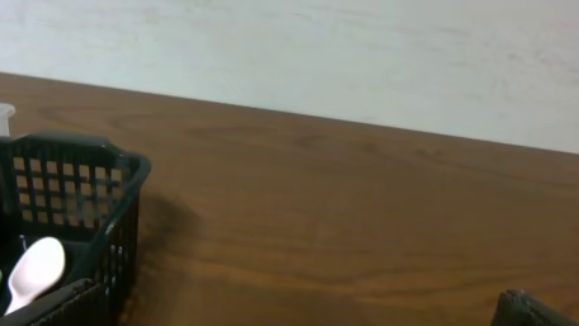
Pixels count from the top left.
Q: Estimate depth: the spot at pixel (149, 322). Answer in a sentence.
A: The camera sees the spot at pixel (149, 322) at a depth of 28 centimetres.
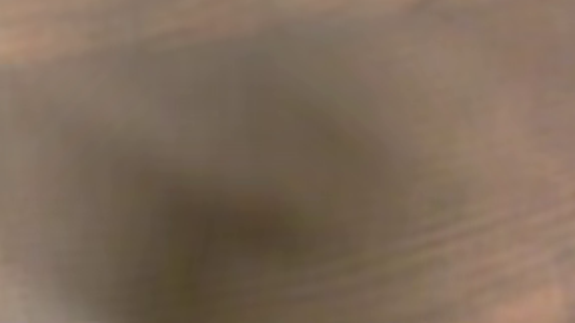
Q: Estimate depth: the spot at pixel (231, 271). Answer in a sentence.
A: The camera sees the spot at pixel (231, 271) at a depth of 29 centimetres.
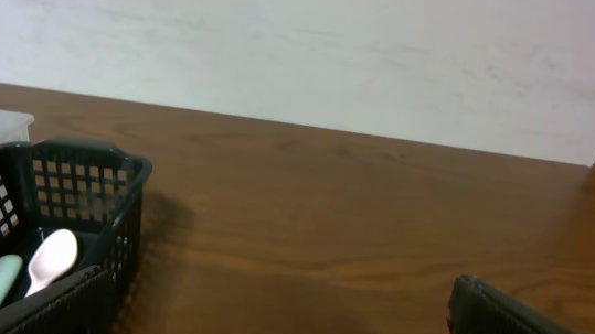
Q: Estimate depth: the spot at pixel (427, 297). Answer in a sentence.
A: The camera sees the spot at pixel (427, 297) at a depth of 33 centimetres.
